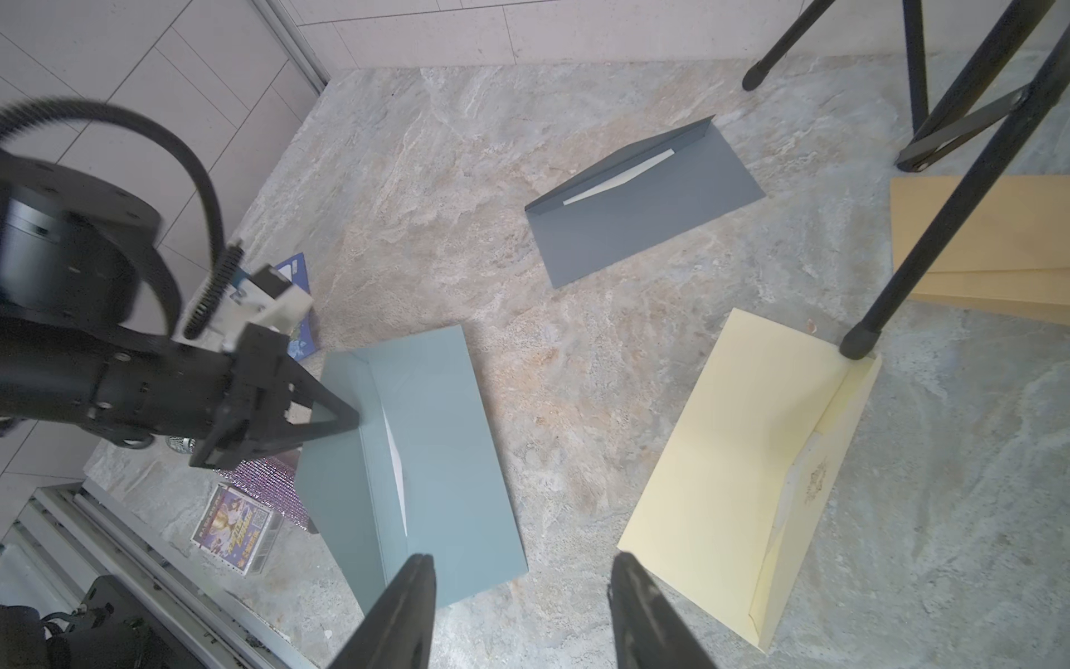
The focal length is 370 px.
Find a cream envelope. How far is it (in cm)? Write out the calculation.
Location: (745, 481)
Opposite edges: (691, 601), (798, 331)
Size in the image = sqrt((798 - 691)^2 + (601 - 331)^2) = 290 px
Physical size: about 22.1 cm
Distance = focal length * physical size / size in the image = 370 * 22.1 / 290 = 28.2 cm
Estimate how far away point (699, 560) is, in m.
0.283
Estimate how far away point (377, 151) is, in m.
0.568
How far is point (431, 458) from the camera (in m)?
0.341
